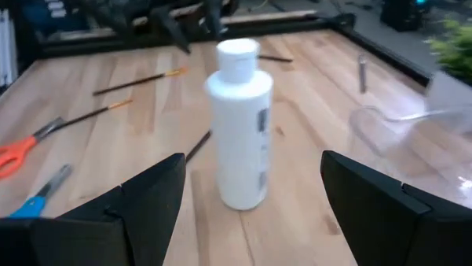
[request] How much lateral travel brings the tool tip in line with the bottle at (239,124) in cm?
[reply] left by 0.8cm
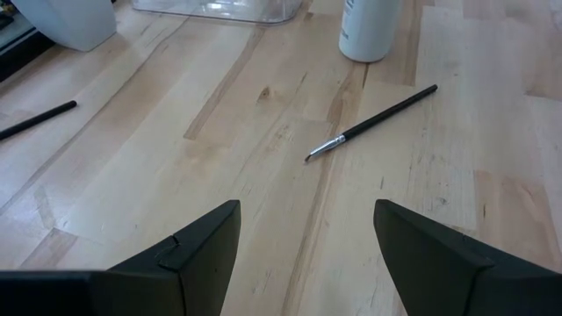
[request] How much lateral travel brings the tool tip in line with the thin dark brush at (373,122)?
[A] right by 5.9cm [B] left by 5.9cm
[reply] [A] right by 5.9cm
